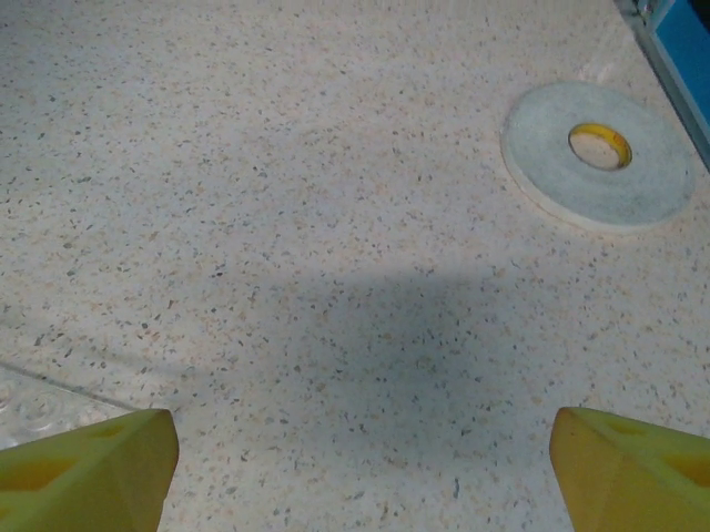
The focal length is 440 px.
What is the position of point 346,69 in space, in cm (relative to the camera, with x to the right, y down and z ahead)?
(-0.7, -14.3, 30.7)

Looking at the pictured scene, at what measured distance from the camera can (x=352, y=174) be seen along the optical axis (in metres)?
0.262

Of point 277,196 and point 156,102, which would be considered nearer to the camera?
point 277,196

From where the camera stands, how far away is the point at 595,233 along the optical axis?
0.255m

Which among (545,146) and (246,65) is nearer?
(545,146)

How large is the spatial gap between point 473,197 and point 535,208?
3.8 cm

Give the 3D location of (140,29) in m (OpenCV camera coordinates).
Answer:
(-0.157, -0.175, 0.312)

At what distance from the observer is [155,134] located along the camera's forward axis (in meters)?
0.266

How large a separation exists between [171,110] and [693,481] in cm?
30.3

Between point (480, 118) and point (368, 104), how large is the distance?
77mm

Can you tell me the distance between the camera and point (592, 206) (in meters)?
0.254

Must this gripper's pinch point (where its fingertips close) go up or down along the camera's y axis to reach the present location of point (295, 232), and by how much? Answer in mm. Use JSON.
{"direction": "up", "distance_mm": 56}

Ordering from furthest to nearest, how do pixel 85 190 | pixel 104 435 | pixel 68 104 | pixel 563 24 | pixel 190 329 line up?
pixel 563 24 → pixel 68 104 → pixel 85 190 → pixel 190 329 → pixel 104 435

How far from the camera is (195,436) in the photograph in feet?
0.616

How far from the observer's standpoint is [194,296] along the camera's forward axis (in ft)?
0.715

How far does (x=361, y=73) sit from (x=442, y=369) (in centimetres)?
21.4

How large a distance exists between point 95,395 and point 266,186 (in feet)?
0.450

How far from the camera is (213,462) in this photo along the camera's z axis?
18.3 cm

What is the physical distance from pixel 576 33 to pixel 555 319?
26.1cm

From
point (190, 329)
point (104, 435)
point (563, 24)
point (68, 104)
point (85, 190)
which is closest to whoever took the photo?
point (104, 435)

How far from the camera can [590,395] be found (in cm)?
20.9

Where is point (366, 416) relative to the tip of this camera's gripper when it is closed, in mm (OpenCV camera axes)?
(3, 32, 104)

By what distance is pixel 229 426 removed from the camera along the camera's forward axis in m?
0.191

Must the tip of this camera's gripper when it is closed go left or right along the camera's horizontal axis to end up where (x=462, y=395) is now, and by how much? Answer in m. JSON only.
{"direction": "right", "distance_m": 0.048}

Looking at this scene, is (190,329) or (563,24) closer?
(190,329)

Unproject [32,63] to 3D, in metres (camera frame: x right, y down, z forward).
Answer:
(-0.217, -0.139, 0.288)

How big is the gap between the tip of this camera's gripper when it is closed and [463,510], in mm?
119
